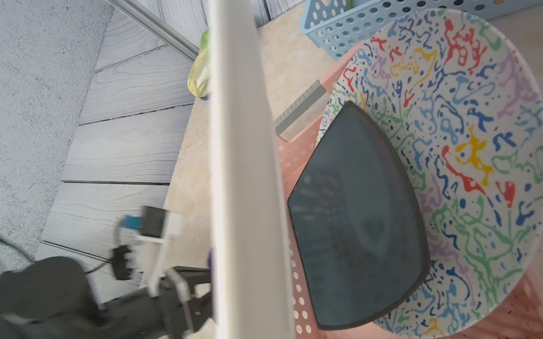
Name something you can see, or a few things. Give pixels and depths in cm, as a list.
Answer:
- speckled bowl [472,126]: 18.5 cm
- dark dish [355,226]: 26.4 cm

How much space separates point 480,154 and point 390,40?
0.123 metres

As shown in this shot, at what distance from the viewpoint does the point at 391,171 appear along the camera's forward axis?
228 millimetres

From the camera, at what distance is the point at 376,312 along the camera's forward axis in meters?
0.231

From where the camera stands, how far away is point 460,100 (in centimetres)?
19.3

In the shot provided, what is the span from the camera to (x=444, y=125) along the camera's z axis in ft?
0.671

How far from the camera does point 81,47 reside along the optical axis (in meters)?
0.637

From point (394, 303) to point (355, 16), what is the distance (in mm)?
288

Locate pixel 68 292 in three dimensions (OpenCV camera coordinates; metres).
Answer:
(-0.169, 0.096, 0.223)

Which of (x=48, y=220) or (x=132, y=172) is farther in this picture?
(x=132, y=172)

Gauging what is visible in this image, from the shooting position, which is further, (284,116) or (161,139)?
(161,139)

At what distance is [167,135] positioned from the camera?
30.14 inches

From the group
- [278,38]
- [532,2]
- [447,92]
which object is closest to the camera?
[447,92]

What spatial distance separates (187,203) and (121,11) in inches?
17.68

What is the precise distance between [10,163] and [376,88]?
0.661 metres

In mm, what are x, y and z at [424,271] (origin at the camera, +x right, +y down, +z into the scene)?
(111, 69, 197)

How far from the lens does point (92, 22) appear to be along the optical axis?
0.656 m

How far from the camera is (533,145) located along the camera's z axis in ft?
0.496
